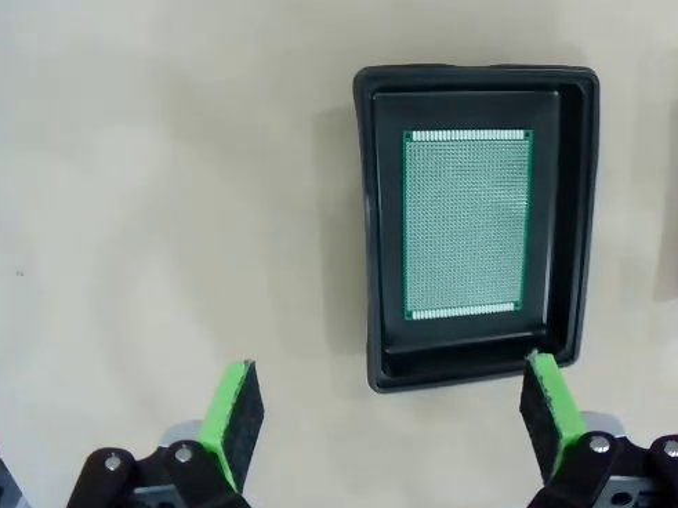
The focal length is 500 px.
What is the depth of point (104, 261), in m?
0.28
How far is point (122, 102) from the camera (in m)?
0.26
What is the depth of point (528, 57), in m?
0.28
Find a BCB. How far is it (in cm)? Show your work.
Location: (466, 224)
Edges: (403, 225), (529, 225)
Size in pixels = 529 − 403 = 126 px
Physical size ≈ 8.1 cm
Distance = focal length × physical size / size in pixels = 500 × 8.1 / 126 = 32.1 cm
